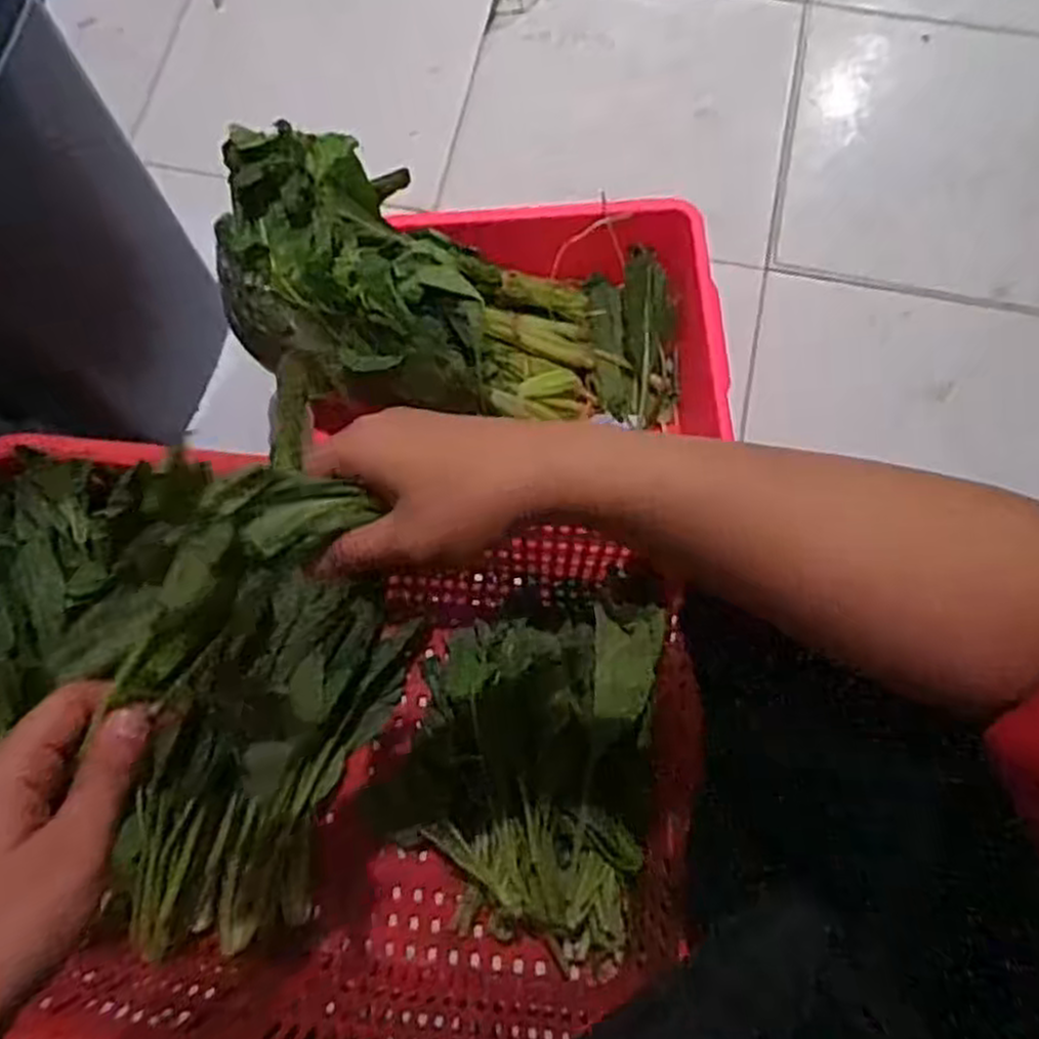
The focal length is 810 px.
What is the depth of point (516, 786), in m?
0.670
